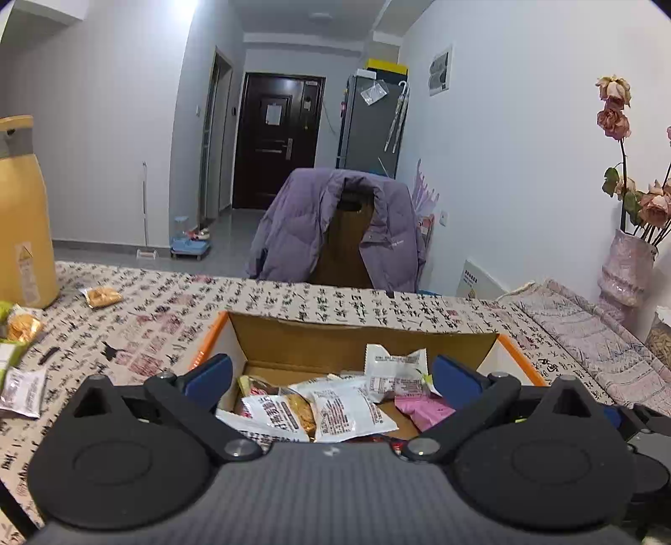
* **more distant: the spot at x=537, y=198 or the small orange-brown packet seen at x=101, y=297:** the spot at x=537, y=198
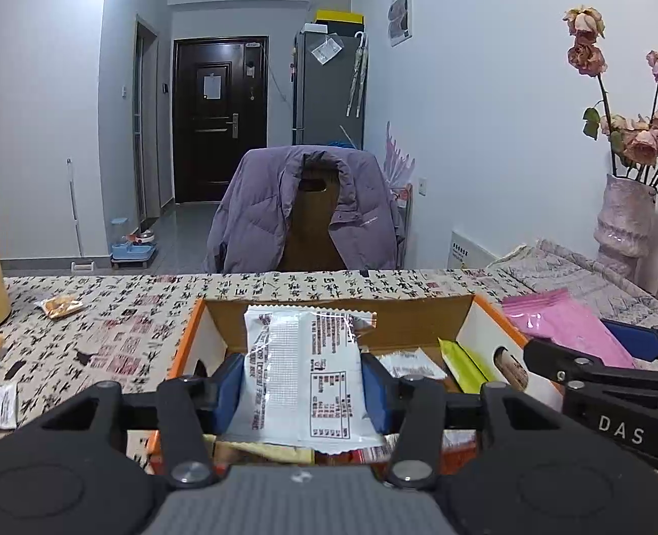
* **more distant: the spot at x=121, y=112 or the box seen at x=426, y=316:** the spot at x=121, y=112
